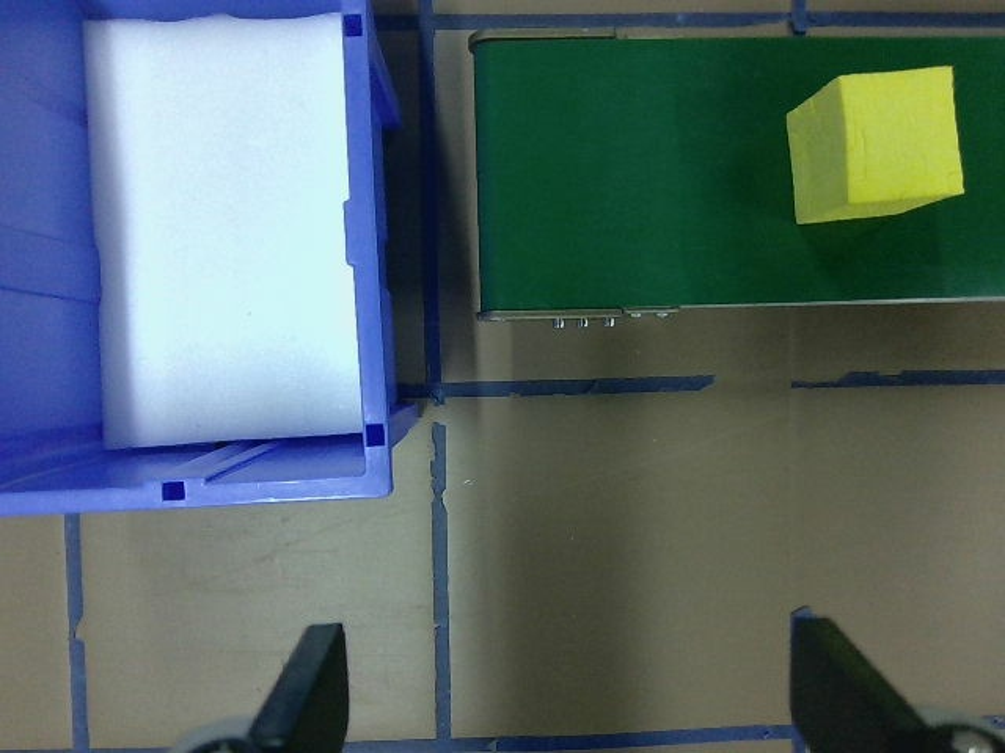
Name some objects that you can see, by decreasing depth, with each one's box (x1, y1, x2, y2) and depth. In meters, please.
- white foam sheet: [85, 14, 363, 449]; 0.431 m
- green conveyor belt: [474, 38, 1005, 311]; 0.400 m
- blue plastic bin: [0, 0, 416, 515]; 0.386 m
- yellow foam cube: [787, 66, 964, 224]; 0.343 m

